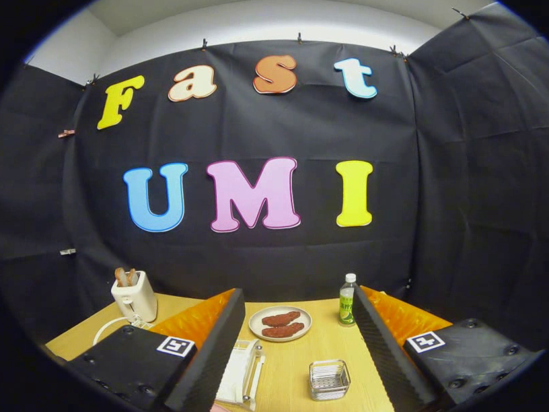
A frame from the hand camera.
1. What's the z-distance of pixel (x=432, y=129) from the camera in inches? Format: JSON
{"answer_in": 29.3}
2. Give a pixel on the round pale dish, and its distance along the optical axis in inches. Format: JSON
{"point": [280, 323], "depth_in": 23.7}
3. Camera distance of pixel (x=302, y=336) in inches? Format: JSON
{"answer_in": 21.4}
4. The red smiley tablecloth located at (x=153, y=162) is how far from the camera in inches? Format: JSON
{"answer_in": null}
